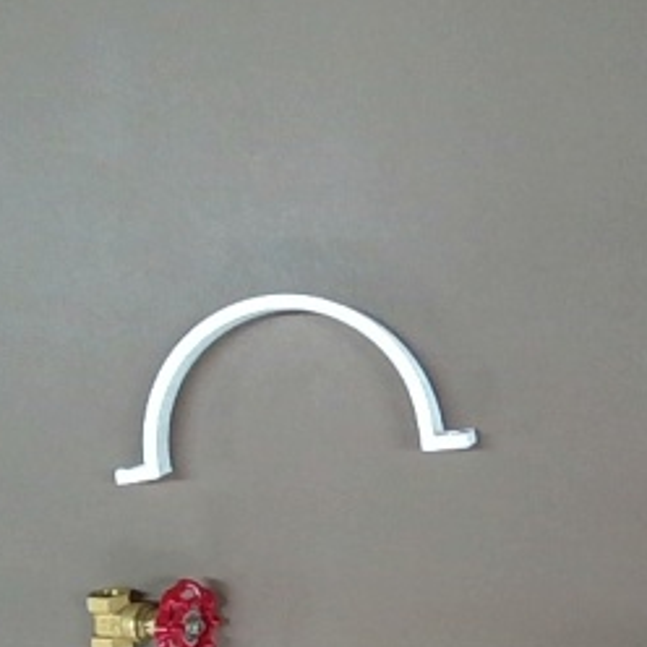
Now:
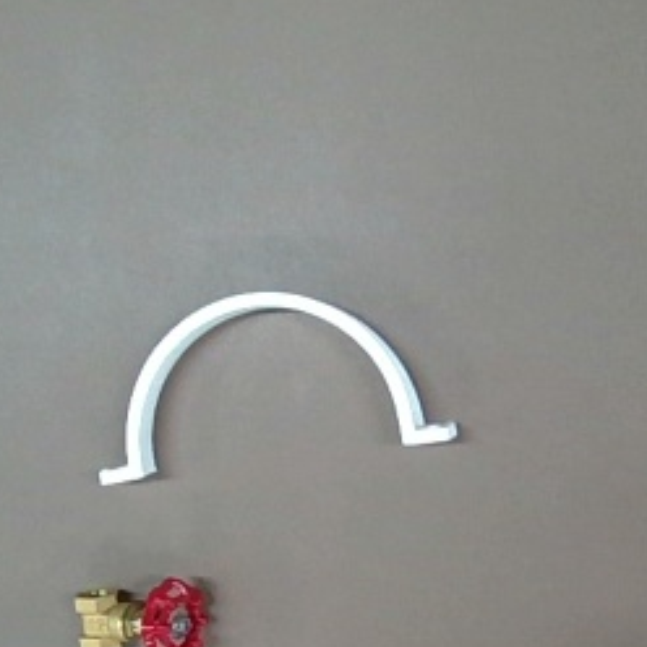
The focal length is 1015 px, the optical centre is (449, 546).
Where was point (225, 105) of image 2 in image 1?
[250, 105]
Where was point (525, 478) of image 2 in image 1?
[543, 486]
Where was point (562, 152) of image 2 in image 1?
[588, 160]
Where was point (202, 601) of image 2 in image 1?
[215, 603]
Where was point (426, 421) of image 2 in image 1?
[445, 427]
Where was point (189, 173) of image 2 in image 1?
[212, 172]
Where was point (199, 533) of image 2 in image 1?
[214, 534]
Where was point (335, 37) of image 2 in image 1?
[362, 39]
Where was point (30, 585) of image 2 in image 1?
[41, 583]
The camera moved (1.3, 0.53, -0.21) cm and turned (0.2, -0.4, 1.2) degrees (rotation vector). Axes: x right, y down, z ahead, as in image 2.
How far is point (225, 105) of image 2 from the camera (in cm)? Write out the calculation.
In image 1: (250, 105)
Lens distortion: small
Corrected for the turn = (250, 105) rotated by (-0.2, 0.4, -1.2) degrees = (249, 114)
Parallax in x = 249 - 225 = 24 px
Pixels from centre = 249 - 449 = -200 px
Depth = (focal length · move right - pixels from centre · move ahead) / parallax = (1015 · 1.3 - (-200) · (-0.21)) / 24 = (1319.5 - 42) / 24 = 1277.5 / 24 = 53.2 cm
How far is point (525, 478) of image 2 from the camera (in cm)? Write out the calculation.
In image 1: (543, 486)
Lens distortion: small
Corrected for the turn = (543, 486) rotated by (-0.2, 0.4, -1.2) degrees = (549, 487)
Parallax in x = 549 - 525 = 24 px
Pixels from centre = 549 - 449 = 100 px
Depth = (focal length · move right - pixels from centre · move ahead) / parallax = (1015 · 1.3 - 100 · (-0.21)) / 24 = (1319.5 - (-21)) / 24 = 1340.5 / 24 = 55.9 cm
